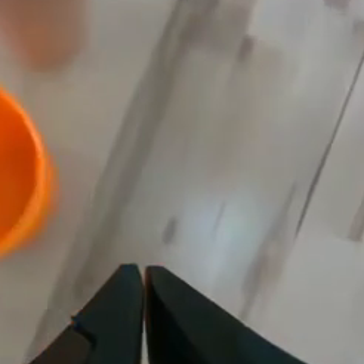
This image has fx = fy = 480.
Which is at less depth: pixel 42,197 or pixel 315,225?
pixel 42,197
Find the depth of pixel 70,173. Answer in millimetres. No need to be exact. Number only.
291
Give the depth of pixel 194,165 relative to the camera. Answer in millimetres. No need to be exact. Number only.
349
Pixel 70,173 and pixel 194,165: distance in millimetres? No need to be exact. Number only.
97
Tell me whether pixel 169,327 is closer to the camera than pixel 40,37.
yes
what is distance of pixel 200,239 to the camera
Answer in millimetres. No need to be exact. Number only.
344
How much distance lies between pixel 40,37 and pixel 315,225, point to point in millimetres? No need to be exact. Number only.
228
